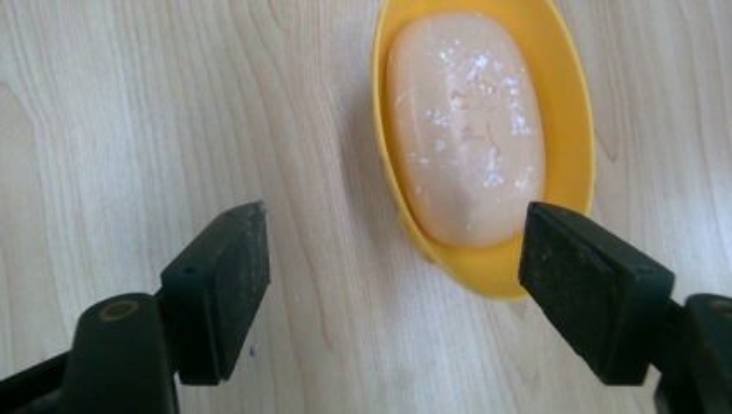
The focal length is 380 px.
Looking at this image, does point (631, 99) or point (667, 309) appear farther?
point (631, 99)

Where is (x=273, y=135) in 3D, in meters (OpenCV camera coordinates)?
(-0.045, -0.035, 0.182)

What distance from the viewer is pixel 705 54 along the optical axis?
19.9cm

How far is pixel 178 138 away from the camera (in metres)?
0.18

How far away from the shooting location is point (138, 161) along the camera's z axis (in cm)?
17.7

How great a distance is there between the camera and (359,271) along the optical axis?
0.18 m

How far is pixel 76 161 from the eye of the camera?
176mm

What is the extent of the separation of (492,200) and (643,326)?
0.08 m

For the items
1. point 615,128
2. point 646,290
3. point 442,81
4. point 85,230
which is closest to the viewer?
point 646,290

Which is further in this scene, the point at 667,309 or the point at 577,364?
the point at 577,364

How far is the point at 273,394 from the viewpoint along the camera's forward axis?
0.572ft

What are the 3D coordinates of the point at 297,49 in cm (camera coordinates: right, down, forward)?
(-3.4, -7.8, 18.6)

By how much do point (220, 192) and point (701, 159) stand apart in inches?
9.73

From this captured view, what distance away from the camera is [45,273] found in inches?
6.76

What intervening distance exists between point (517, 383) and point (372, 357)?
0.07 m

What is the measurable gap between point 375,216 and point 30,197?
161 mm

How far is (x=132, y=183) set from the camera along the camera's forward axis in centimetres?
17.7

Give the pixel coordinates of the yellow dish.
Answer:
[570, 95]
